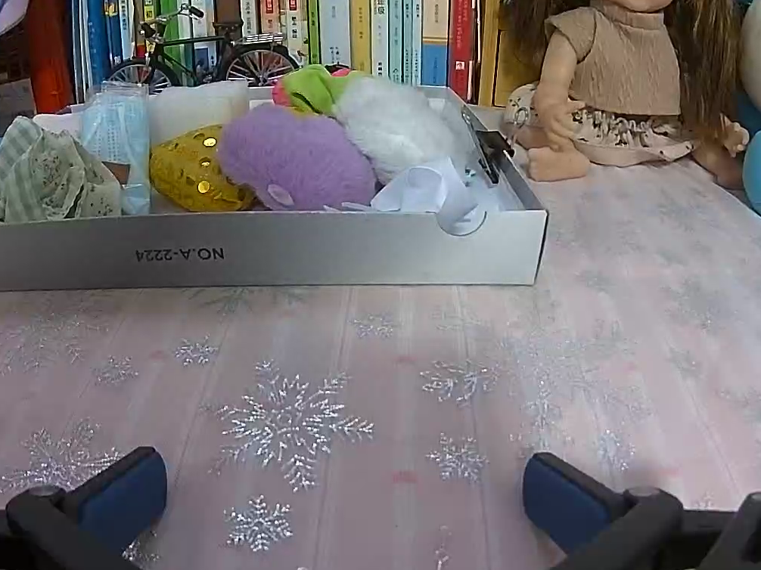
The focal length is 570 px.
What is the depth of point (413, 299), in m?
0.22
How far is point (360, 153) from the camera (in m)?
0.26
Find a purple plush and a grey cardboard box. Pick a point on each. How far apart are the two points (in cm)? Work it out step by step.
Purple plush: pixel (299, 160), depth ≈ 24.5 cm
Grey cardboard box: pixel (169, 249), depth ≈ 21.7 cm
Difference across the image ≈ 6.6 cm
Depth difference = 24.5 − 21.7 = 2.8 cm
Total distance = √(difference across the image² + depth difference²) = √(6.6² + 2.8²) = 7.2 cm
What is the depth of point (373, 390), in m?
0.18
